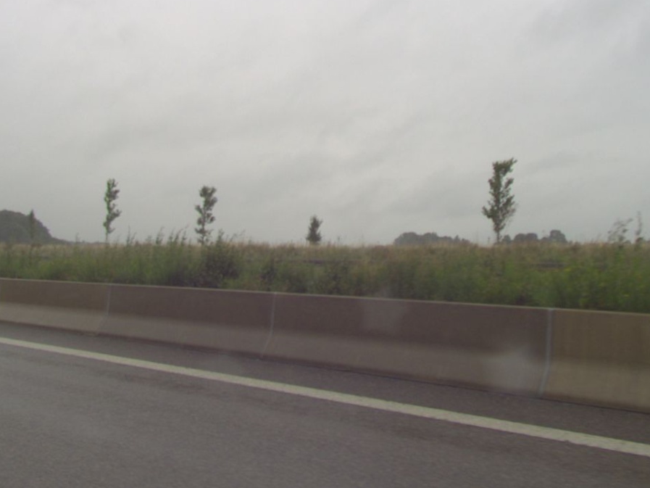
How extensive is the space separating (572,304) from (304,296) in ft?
12.0

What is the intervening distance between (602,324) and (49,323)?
8.85 m

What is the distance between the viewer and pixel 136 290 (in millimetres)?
10794

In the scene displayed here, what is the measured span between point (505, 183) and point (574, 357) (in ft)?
92.5

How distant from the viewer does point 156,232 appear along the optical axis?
475 inches

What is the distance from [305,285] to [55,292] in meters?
4.97

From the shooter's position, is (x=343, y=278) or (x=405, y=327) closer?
(x=405, y=327)

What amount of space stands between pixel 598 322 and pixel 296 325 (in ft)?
11.4

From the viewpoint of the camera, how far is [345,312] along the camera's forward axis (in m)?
8.32

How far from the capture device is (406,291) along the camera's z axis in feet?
27.7

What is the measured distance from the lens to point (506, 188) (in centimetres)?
3404

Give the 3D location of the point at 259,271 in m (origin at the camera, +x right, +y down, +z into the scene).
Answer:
(-0.98, 0.39, 10.71)

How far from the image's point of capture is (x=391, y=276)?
28.6 ft

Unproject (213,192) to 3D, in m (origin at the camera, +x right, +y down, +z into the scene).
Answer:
(-7.25, -3.25, 46.42)

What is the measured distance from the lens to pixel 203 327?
9.73 meters

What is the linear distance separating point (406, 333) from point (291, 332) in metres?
1.56

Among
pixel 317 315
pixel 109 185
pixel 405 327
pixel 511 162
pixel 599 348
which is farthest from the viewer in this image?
pixel 109 185

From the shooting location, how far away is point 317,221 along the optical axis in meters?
40.9

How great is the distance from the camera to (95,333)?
36.0 ft

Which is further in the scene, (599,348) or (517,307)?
(517,307)

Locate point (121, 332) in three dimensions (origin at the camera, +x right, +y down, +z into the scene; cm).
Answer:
(-301, 127, 1056)

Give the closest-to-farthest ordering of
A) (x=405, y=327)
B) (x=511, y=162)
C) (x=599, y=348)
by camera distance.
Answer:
(x=599, y=348) → (x=405, y=327) → (x=511, y=162)

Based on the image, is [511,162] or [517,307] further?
[511,162]
